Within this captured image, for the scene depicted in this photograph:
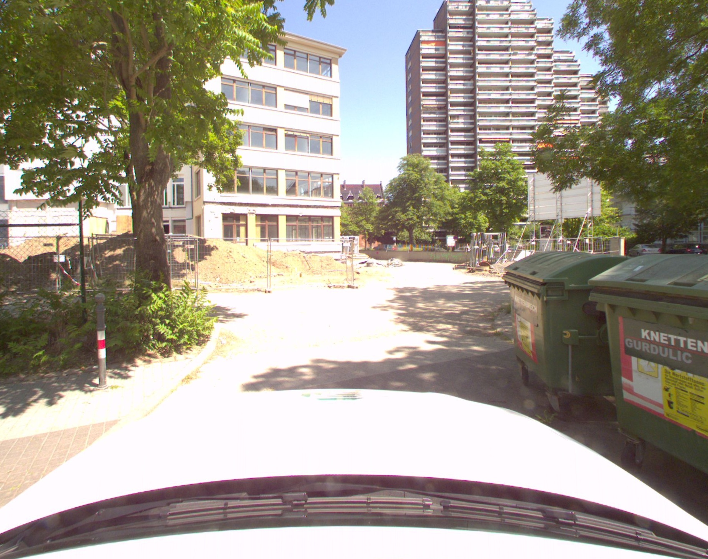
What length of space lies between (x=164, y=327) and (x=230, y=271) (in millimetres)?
13076

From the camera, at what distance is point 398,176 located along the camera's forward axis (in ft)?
145

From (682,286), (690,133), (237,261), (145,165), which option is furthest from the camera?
(237,261)

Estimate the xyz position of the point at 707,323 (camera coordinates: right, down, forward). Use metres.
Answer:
(1.89, 0.22, 2.18)

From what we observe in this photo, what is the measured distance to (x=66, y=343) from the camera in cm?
503

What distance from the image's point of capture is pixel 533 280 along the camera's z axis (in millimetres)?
3582

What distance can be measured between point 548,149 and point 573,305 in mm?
8881

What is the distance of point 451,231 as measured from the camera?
76.2 m

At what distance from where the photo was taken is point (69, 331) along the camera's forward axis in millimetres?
4960

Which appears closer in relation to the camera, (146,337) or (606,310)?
(606,310)

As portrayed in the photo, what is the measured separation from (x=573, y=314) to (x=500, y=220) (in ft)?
116

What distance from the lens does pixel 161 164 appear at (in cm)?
590

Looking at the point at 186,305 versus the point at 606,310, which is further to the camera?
the point at 186,305

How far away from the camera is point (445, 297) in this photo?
12244 millimetres

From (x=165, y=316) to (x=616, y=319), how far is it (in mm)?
5433

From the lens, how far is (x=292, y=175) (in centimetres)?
3521

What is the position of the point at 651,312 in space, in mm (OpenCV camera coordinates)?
(1820, 192, 2473)

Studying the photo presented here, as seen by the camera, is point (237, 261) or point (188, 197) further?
point (188, 197)

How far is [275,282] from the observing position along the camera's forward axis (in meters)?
16.9

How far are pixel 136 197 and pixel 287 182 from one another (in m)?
35.2

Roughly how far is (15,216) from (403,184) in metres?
40.8

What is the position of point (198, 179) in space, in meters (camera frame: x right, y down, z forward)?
(-14.54, -9.23, 32.95)

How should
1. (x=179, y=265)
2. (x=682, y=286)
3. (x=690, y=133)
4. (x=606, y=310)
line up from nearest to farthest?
1. (x=682, y=286)
2. (x=606, y=310)
3. (x=690, y=133)
4. (x=179, y=265)
